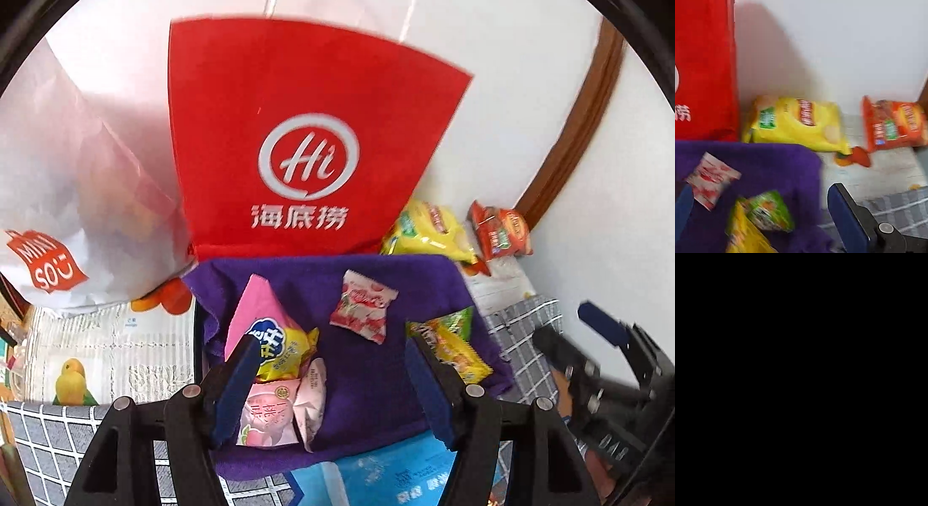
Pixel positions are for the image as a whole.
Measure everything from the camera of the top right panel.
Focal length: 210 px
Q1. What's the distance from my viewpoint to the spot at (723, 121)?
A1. It's about 0.284 metres away.

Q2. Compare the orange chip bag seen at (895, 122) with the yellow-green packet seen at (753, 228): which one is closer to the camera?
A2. Going with the yellow-green packet.

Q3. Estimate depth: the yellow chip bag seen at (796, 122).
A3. Looks like 0.359 metres.

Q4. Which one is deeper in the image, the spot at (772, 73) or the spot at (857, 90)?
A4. The spot at (857, 90), I'd say.

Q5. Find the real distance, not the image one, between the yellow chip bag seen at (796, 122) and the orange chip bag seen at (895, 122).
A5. Estimated: 0.223 metres.

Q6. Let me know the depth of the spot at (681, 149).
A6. I'd say 0.293 metres.

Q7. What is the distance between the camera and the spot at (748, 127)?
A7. It's roughly 0.339 metres from the lens.

